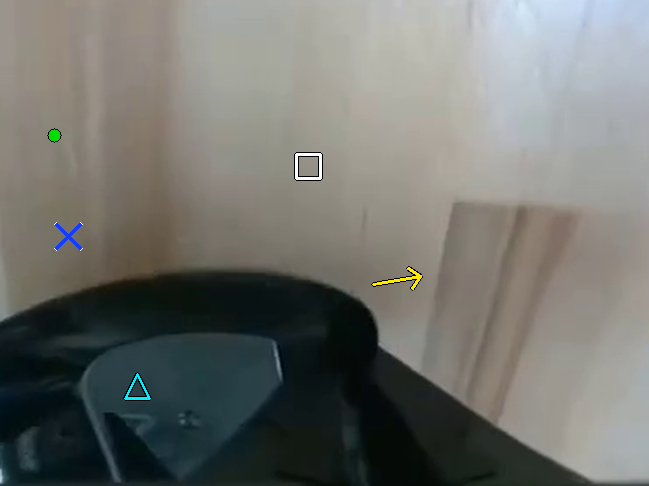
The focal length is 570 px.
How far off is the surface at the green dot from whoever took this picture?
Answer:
The surface at the green dot sits 107 millimetres from the camera.
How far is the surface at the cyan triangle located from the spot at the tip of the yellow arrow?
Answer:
From the surface at the cyan triangle to the spot at the tip of the yellow arrow it is 59 millimetres.
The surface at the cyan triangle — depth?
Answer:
Seen from the camera, the surface at the cyan triangle lies at a depth of 107 millimetres.
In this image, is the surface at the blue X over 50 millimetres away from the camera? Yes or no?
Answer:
Yes
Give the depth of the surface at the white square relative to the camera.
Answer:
The image puts the surface at the white square at a depth of 105 millimetres.
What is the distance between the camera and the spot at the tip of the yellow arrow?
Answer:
The range from the camera to the spot at the tip of the yellow arrow is 111 millimetres.
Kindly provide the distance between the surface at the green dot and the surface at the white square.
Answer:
The surface at the white square lies at a distance from the surface at the green dot of about 49 millimetres.
